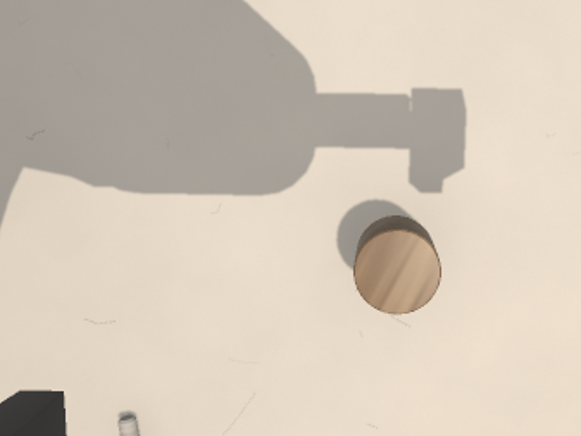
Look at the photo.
The cylinder at pixel (397, 266) has a depth from the camera of 22.2 cm.
In camera coordinates, point (228, 297) has a depth of 26.3 cm.
The range from the camera to point (152, 323) is 26.9 cm.
Point (456, 28) lies at roughly 23.5 cm from the camera.
The camera sees point (462, 355) at a depth of 25.4 cm.
The camera sees point (40, 0) at a depth of 25.4 cm.
